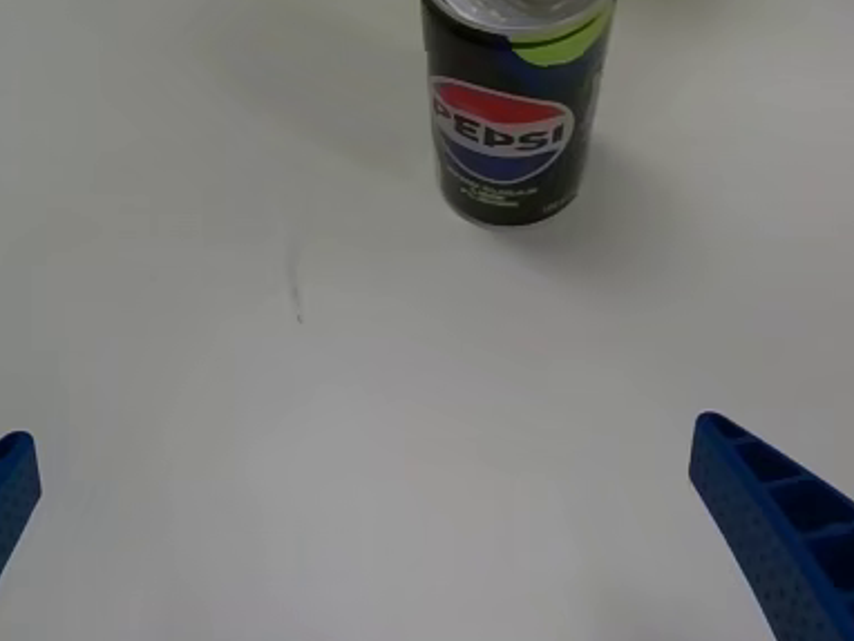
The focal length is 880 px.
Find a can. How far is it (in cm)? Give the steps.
Position in the image: (515, 12)
Endpoints: (428, 54), (604, 54)
Span in the image = 604 - 428 = 176 px
Actual span ≈ 4.7 cm
Distance from the camera = focal length * actual span / span in the image = 880 * 4.7 / 176 = 23.5 cm
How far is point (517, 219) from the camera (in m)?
0.29
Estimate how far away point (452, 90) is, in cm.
24.3
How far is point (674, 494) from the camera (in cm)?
24.4
